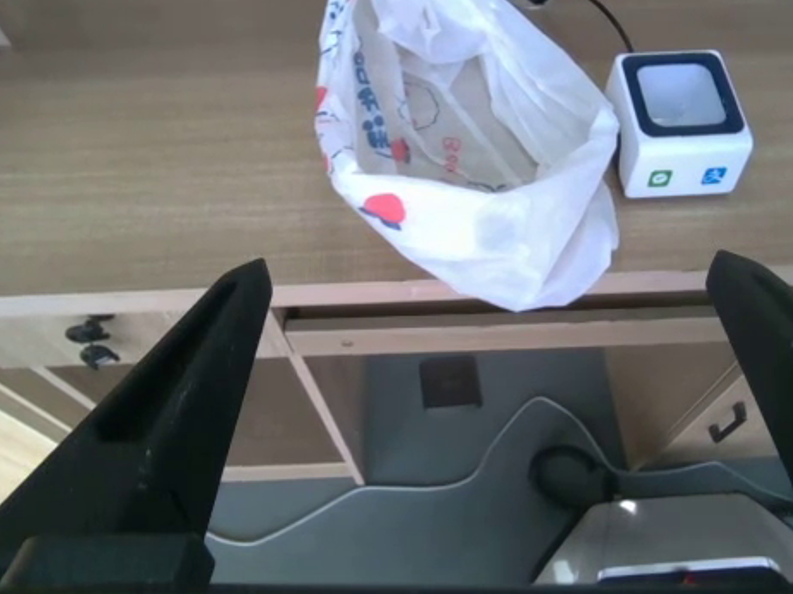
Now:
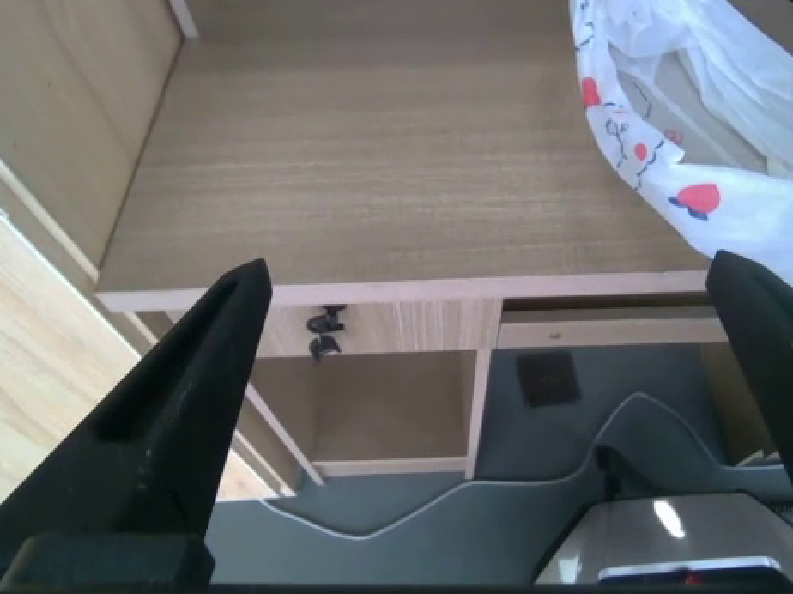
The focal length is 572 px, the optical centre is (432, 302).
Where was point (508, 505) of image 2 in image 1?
[398, 510]
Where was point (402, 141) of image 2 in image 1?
[182, 150]
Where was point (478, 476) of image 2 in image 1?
[369, 481]
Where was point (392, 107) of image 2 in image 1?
[182, 116]
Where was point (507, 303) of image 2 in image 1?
[294, 310]
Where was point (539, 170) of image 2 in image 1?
[309, 179]
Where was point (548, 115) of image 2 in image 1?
hidden
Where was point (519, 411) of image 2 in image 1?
[418, 415]
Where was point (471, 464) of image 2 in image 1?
[354, 470]
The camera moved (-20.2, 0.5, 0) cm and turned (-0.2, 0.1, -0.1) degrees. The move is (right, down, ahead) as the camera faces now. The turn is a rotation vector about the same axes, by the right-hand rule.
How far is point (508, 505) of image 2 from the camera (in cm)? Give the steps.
In image 1: (398, 510)
Lens distortion: small
Corrected for the turn = (398, 510) rotated by (0.2, -0.1, 0.1) degrees = (397, 508)
Disparity in x = 397 - 508 = -111 px
Pixels from centre = 397 - 432 = -35 px
Depth = (focal length * move right - pixels from centre * move ahead) / disparity = (572 * (-20.2) - (-35) * 0) / (-111) = (-11554.4 - 0) / (-111) = -11554.4 / (-111) = 104.1 cm
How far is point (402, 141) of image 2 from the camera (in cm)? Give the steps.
In image 1: (182, 150)
Lens distortion: small
Corrected for the turn = (182, 150) rotated by (0.2, -0.1, 0.1) degrees = (181, 147)
Disparity in x = 181 - 402 = -221 px
Pixels from centre = 181 - 432 = -251 px
Depth = (focal length * move right - pixels from centre * move ahead) / disparity = (572 * (-20.2) - (-251) * 0) / (-221) = (-11554.4 - 0) / (-221) = -11554.4 / (-221) = 52.3 cm
